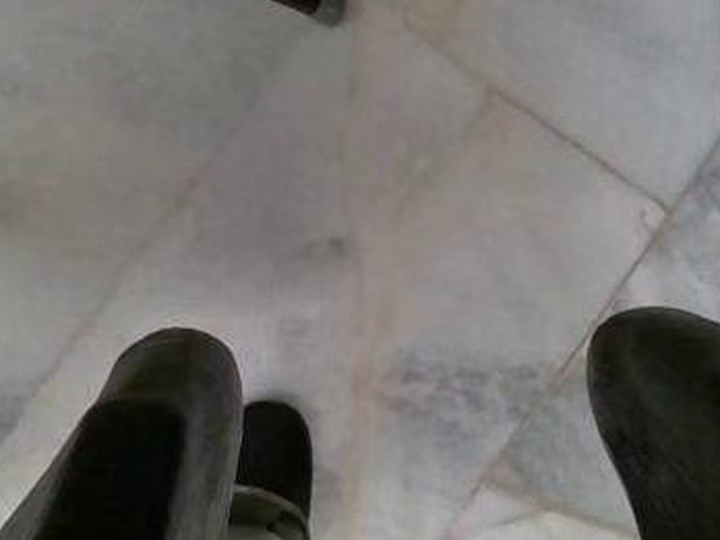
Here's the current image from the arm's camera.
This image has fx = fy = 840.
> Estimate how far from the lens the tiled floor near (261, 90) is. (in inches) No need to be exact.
26 in.
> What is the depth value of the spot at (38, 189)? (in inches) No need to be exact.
25 in.
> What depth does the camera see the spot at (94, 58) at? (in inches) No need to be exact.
26 in.
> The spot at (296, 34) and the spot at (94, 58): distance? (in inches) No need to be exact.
6 in.
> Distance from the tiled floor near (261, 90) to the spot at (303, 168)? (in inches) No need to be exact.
3 in.
